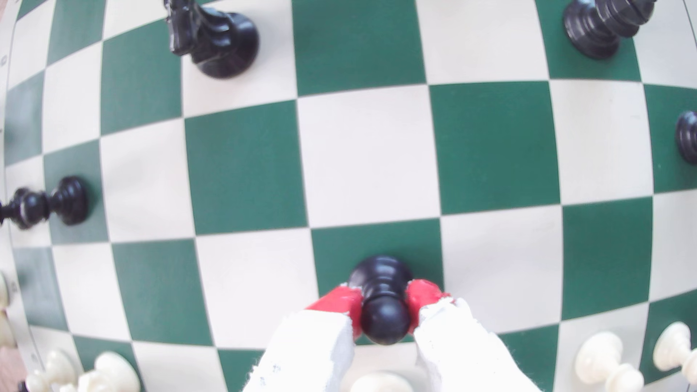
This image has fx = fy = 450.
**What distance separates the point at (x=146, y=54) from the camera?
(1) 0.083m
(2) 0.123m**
2

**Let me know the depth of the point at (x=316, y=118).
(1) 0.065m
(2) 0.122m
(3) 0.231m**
2

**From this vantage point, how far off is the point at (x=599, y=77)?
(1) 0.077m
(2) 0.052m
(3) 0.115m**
3

